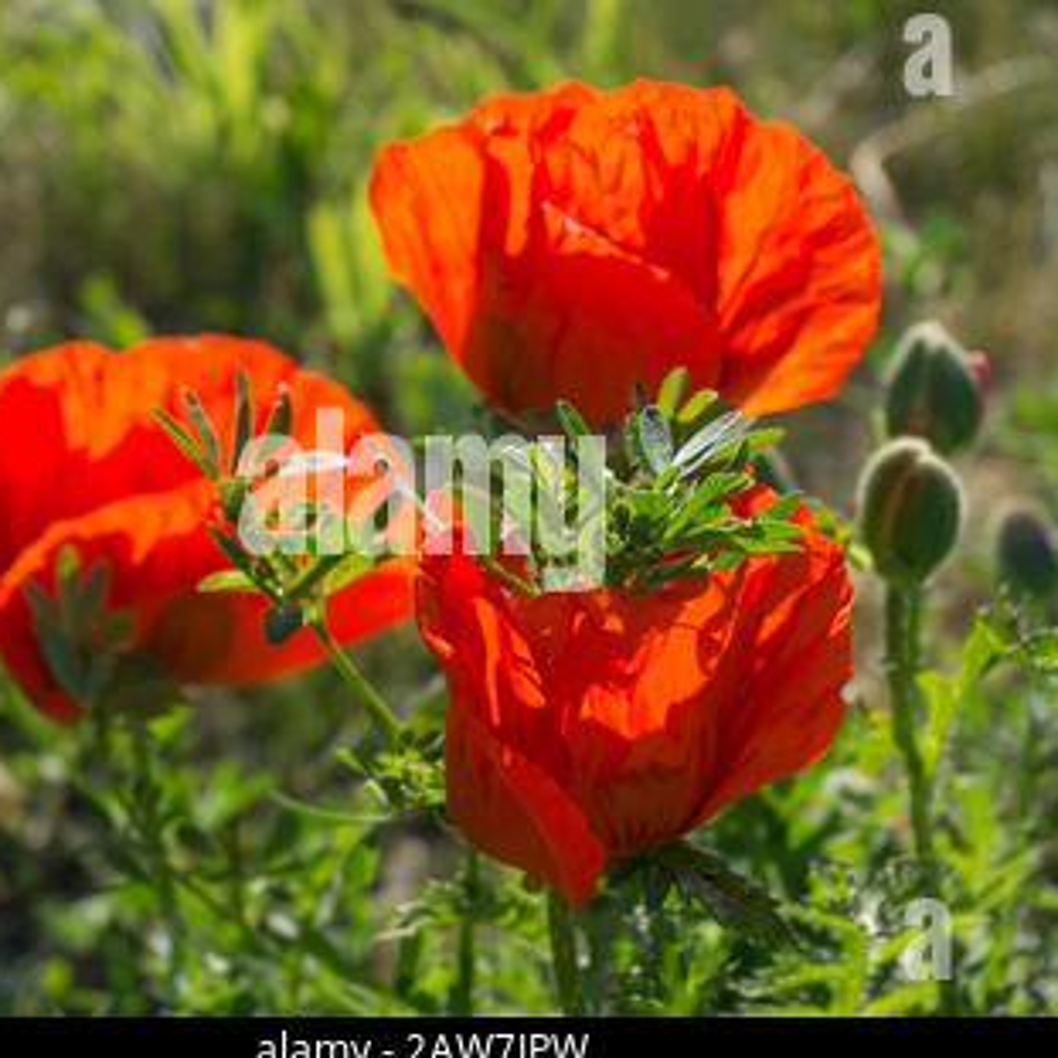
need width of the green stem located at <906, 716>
0.5 cm.

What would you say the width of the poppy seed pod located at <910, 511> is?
2.3 cm.

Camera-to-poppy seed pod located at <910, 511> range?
94.9 cm.

